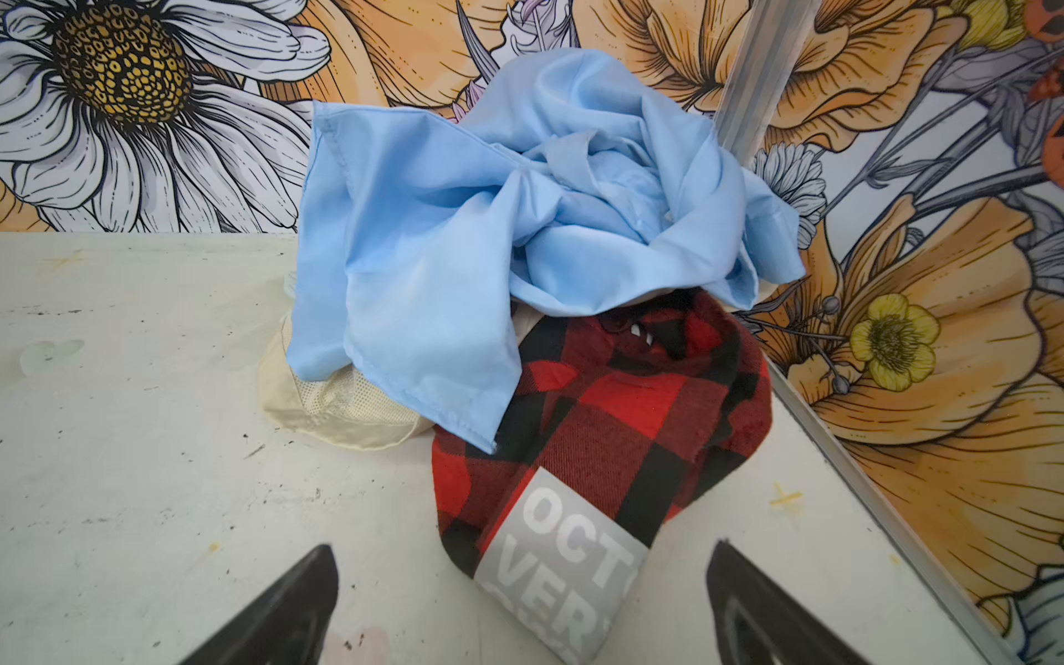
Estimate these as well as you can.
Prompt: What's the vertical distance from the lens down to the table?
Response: It's 20 centimetres up.

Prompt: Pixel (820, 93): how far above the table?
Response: It's 15 centimetres up.

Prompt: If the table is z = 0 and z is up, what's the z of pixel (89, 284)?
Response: It's 0 centimetres up.

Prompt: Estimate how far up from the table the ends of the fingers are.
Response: The tips are 10 centimetres up.

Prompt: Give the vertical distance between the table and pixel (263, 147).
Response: Its height is 7 centimetres.

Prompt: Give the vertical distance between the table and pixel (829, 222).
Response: Its height is 8 centimetres.

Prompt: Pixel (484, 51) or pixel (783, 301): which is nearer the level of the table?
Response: It's pixel (783, 301).

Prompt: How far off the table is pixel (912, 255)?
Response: Its height is 9 centimetres.

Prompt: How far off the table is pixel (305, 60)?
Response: It's 14 centimetres up.

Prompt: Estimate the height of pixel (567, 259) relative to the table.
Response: It's 11 centimetres up.

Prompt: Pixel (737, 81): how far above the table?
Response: It's 15 centimetres up.

